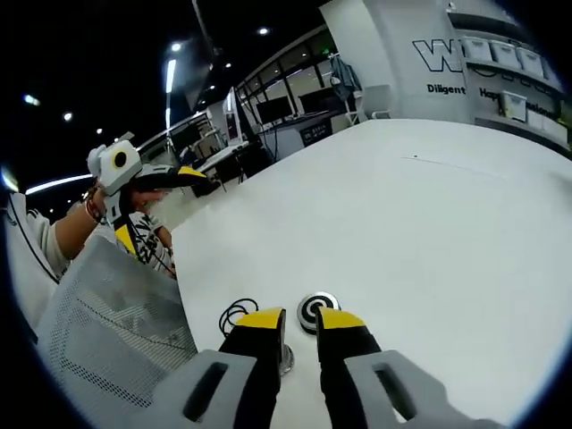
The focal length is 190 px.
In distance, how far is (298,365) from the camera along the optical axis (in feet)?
0.45

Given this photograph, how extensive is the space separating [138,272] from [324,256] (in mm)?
315

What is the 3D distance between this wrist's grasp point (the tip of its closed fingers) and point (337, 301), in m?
0.06

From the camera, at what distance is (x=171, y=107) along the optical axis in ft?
10.76

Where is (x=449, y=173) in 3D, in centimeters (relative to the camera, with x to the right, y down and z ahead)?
(33.0, -9.7, 29.2)

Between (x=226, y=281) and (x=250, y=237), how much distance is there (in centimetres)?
10.3

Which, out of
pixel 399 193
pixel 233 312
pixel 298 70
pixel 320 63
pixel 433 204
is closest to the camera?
pixel 233 312

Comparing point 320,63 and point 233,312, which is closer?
point 233,312

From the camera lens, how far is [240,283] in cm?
25.3

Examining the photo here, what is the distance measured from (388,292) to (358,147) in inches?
21.23

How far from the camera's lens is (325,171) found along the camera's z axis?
0.49m

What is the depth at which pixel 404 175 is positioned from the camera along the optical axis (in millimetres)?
343

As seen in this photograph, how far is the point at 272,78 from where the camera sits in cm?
349.3

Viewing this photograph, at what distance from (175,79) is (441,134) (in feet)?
13.18

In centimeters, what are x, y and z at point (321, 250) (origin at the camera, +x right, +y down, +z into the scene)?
(3.9, 4.3, 25.7)

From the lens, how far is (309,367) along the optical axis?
0.13 meters

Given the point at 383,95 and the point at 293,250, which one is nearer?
the point at 293,250

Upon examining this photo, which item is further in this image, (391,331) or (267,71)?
(267,71)

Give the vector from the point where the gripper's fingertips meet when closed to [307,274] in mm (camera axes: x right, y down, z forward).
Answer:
(13, 8, 105)

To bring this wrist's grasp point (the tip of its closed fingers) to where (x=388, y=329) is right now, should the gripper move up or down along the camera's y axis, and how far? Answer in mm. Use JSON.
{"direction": "down", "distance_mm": 40}

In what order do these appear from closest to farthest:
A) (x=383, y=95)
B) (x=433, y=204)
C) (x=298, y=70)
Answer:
(x=433, y=204) → (x=383, y=95) → (x=298, y=70)

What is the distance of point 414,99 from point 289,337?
136.5cm

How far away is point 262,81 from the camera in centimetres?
369.3

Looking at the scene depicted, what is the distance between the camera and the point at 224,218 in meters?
0.46

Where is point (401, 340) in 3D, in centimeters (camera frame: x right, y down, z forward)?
(9.7, 10.8, 12.2)

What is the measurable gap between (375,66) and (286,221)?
8.109ft

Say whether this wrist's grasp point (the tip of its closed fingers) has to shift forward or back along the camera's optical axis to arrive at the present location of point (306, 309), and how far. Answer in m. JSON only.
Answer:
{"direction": "forward", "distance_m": 0.043}
